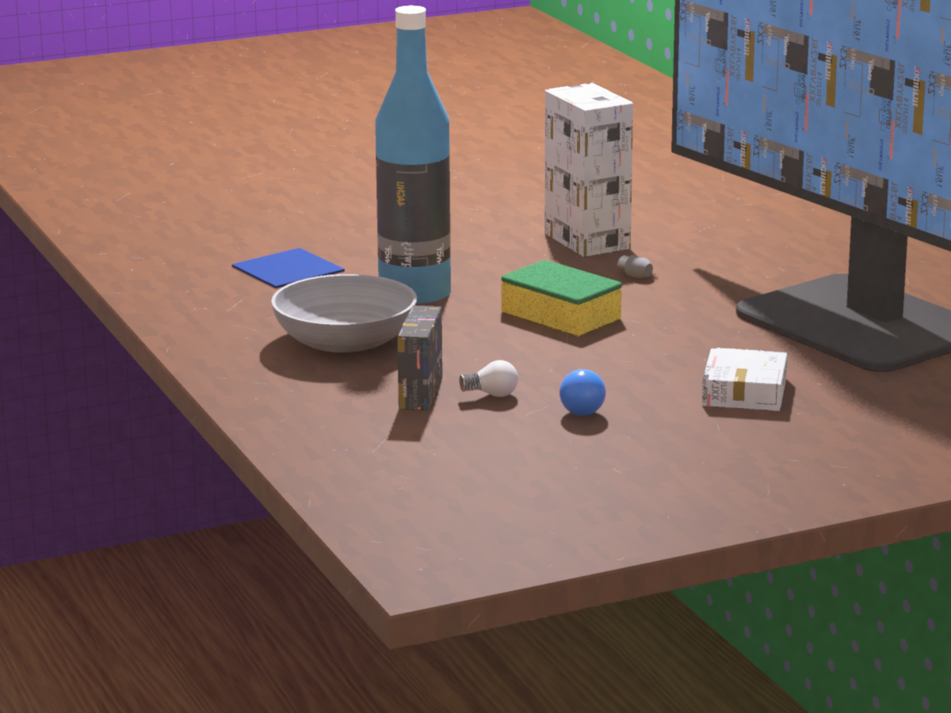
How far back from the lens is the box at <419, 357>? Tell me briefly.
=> Close to 238 cm.
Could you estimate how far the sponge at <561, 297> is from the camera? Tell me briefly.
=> Close to 258 cm.
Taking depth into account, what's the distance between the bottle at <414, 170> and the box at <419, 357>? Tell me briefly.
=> About 30 cm, straight-line.
